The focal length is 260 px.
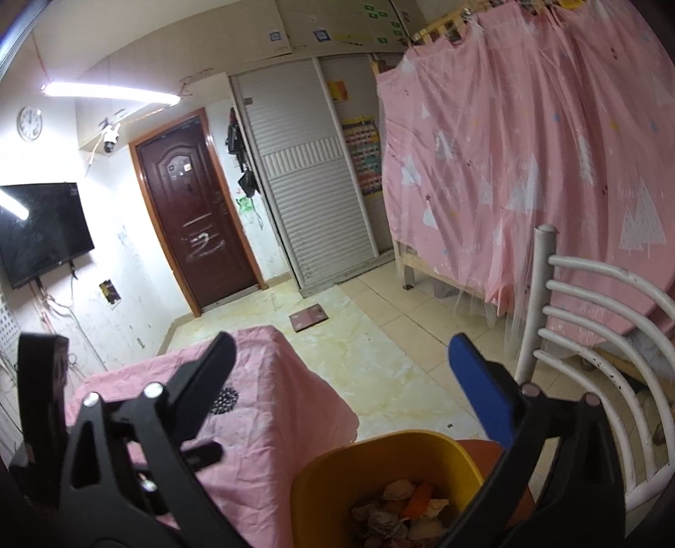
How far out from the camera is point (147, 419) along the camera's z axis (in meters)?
0.049

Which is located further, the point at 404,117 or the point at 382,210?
the point at 382,210

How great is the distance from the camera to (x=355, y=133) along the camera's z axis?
6.755ft

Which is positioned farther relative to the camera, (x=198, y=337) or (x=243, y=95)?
(x=198, y=337)

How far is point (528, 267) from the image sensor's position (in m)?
0.795

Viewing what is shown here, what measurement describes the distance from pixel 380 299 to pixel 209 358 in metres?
1.799

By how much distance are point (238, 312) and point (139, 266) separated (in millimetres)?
1193

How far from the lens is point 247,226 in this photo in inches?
97.88

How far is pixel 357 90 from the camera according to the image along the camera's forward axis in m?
1.958

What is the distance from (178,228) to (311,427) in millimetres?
2661

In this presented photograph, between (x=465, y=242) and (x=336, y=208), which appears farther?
(x=336, y=208)

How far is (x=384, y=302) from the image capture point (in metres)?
1.797

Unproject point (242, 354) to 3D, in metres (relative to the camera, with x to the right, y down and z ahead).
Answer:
(-0.151, 0.134, 0.356)

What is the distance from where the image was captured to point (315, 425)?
0.339 m

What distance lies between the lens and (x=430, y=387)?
1.023m

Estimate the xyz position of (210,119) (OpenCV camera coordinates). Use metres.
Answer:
(-1.312, -1.457, 2.053)

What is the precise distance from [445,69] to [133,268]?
288.0 centimetres

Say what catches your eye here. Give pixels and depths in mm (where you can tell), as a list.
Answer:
- wall TV (42, 228)
- wardrobe (312, 202): 2045 mm
- yellow bin (380, 472): 309 mm
- scale (308, 318): 1890 mm
- door (190, 211): 2332 mm
